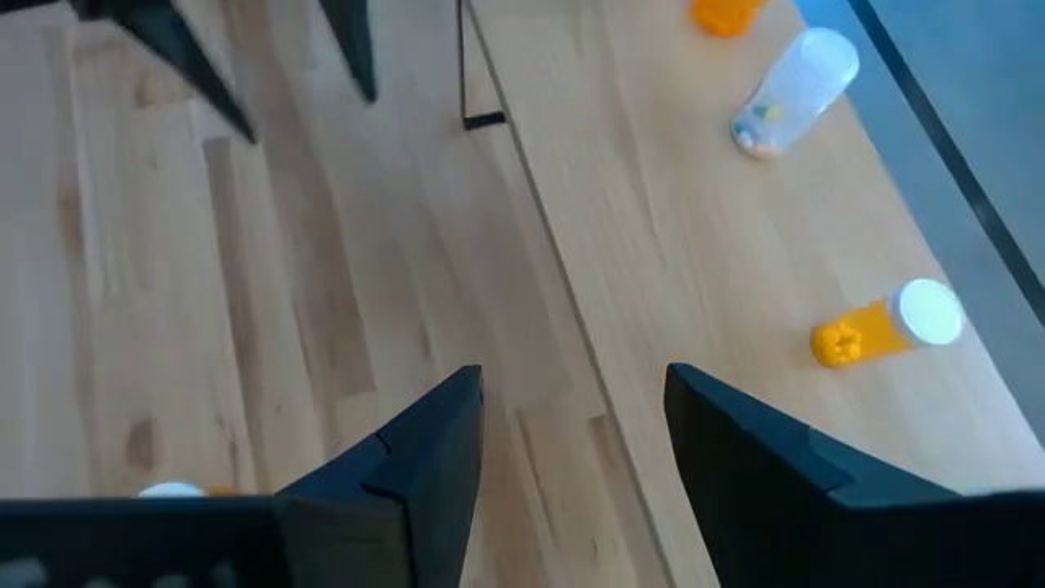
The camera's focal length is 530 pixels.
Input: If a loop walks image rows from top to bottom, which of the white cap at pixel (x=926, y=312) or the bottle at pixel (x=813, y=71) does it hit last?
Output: the white cap
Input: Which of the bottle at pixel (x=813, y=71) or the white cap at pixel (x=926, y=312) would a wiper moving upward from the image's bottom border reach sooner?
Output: the white cap
